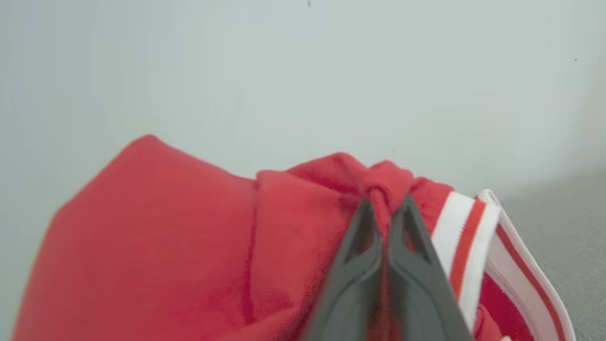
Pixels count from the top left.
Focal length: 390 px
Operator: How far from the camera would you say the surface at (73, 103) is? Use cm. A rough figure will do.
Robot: 44
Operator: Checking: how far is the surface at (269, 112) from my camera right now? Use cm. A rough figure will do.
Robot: 51
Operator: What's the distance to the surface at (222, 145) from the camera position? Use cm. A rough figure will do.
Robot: 51
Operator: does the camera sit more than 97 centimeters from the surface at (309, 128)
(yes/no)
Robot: no
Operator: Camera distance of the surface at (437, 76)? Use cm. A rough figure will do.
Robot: 58
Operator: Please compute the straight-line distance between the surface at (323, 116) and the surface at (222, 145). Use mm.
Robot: 136
